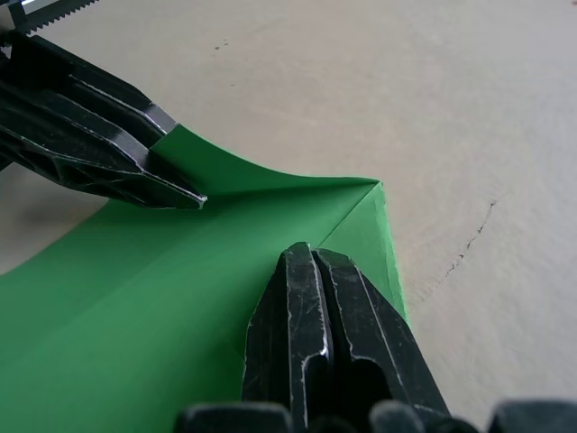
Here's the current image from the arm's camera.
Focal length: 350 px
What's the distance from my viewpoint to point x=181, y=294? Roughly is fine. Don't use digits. one hundred six millimetres
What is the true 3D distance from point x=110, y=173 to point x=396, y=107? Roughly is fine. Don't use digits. one hundred nine millimetres
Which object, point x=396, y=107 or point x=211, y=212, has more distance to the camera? point x=396, y=107
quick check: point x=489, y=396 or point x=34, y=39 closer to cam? point x=489, y=396
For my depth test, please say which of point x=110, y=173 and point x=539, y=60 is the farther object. point x=539, y=60
